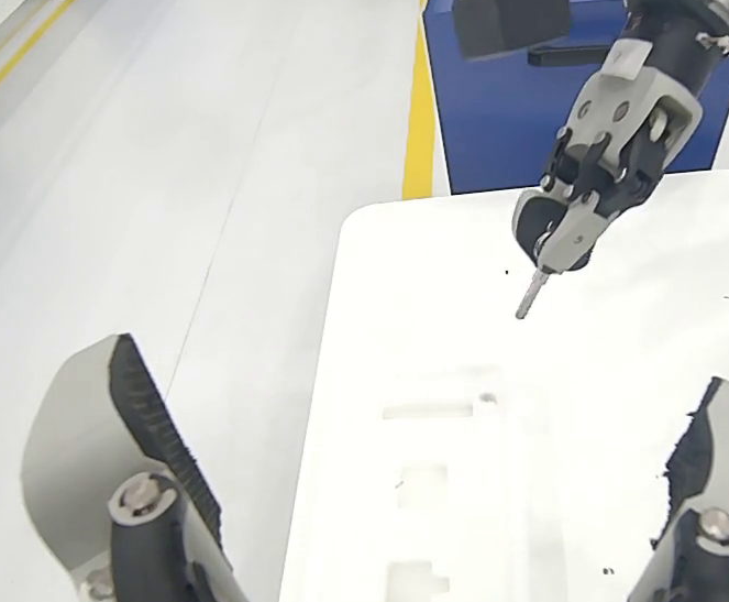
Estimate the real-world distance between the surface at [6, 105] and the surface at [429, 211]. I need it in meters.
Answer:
It's about 3.040 meters.
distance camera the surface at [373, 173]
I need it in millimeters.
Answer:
Roughly 1867 millimeters from the viewpoint.
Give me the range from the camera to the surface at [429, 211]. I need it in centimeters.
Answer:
The depth is 78.5 centimeters.
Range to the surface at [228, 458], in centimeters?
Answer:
The depth is 131.2 centimeters.
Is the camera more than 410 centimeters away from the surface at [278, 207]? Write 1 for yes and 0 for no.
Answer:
0
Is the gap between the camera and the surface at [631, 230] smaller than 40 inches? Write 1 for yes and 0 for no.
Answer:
1
